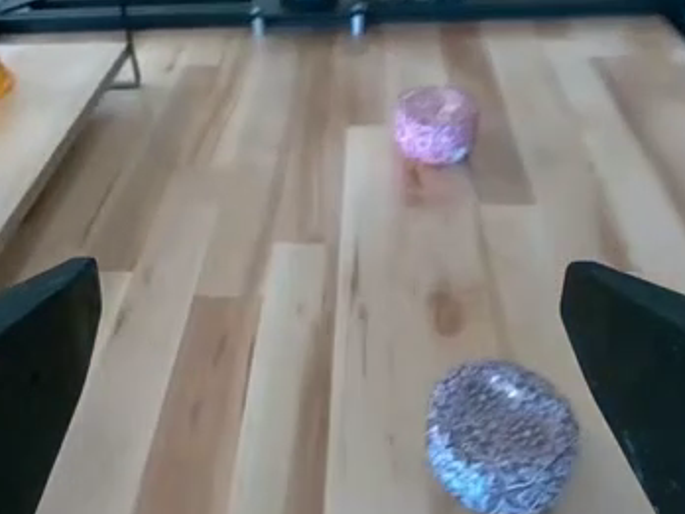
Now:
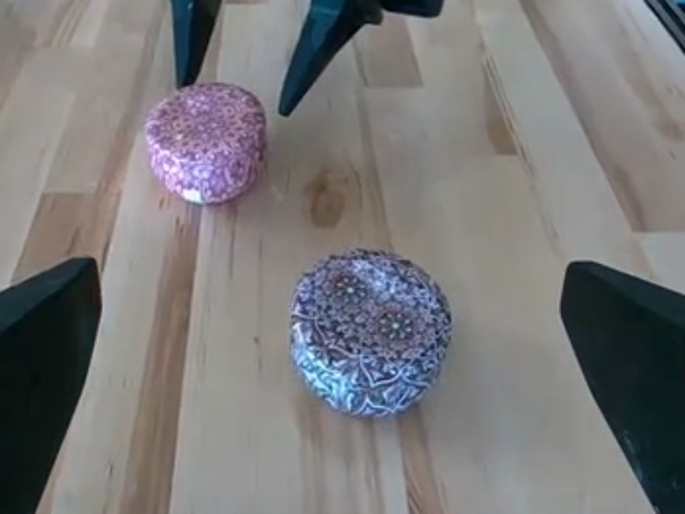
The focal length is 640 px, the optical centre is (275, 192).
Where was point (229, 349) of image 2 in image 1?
[366, 447]
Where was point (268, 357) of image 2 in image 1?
[402, 458]
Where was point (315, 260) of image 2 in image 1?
[448, 368]
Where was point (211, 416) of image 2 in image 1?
[352, 509]
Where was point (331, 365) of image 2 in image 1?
[469, 466]
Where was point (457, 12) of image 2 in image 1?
[565, 133]
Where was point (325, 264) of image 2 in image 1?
[458, 372]
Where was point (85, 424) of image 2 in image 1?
[240, 508]
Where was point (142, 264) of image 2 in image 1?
[284, 364]
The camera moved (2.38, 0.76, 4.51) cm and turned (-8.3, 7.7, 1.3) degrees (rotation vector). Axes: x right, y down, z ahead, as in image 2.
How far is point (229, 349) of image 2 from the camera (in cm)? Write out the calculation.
Match in image 1: (366, 447)
Lens distortion: small
With the camera's turn undone = (366, 447) rotated by (8.3, -7.7, -1.3) degrees = (282, 342)
Parallax in x = 282 - 229 = 53 px
Pixels from centre = 282 - 275 = 7 px
Depth = (focal length · move right - pixels from centre · move ahead) / parallax = (640 · 2.38 - 7 · 4.51) / 53 = (1523.2 - 31.57) / 53 = 1491.63 / 53 = 28.1 cm
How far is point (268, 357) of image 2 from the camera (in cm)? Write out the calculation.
Match in image 1: (402, 458)
Lens distortion: small
With the camera's turn undone = (402, 458) rotated by (8.3, -7.7, -1.3) degrees = (315, 349)
Parallax in x = 315 - 268 = 47 px
Pixels from centre = 315 - 275 = 40 px
Depth = (focal length · move right - pixels from centre · move ahead) / parallax = (640 · 2.38 - 40 · 4.51) / 47 = (1523.2 - 180.4) / 47 = 1342.8 / 47 = 28.6 cm
